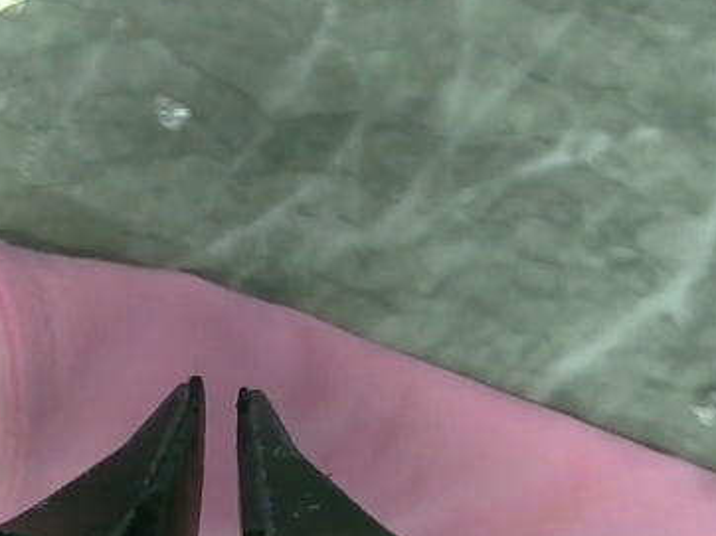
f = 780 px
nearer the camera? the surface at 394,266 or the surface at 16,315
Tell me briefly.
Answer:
Should be the surface at 16,315.
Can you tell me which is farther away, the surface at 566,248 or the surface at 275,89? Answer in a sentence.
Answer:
That would be the surface at 566,248.
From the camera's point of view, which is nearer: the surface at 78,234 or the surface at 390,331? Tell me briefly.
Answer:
Should be the surface at 78,234.
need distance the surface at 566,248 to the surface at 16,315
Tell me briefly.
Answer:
Approximately 136 millimeters.
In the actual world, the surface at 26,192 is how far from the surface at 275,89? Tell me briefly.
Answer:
Best guess: 58 millimeters.
